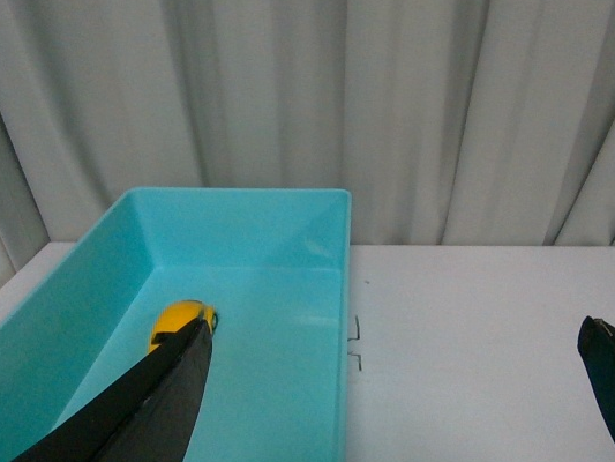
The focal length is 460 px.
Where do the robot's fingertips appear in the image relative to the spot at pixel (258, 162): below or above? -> The robot's fingertips appear below the spot at pixel (258, 162) in the image.
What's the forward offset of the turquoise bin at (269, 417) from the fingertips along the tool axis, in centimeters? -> The turquoise bin at (269, 417) is 16.4 centimeters ahead.
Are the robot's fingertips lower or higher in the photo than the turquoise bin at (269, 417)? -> The robot's fingertips are higher in the photo.
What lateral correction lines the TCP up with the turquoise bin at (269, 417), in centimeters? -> Approximately 7.1 centimeters to the left.
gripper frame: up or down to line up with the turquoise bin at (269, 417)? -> It's down in the gripper's frame.
